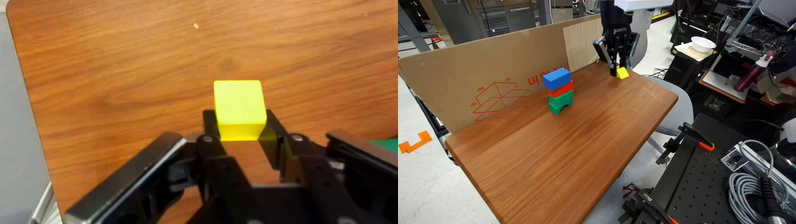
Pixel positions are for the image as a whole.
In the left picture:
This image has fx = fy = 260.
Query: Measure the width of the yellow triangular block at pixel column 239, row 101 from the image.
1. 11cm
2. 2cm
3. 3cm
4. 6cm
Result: 3. 3cm
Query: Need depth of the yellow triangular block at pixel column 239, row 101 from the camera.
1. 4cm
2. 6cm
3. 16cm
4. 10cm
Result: 3. 16cm
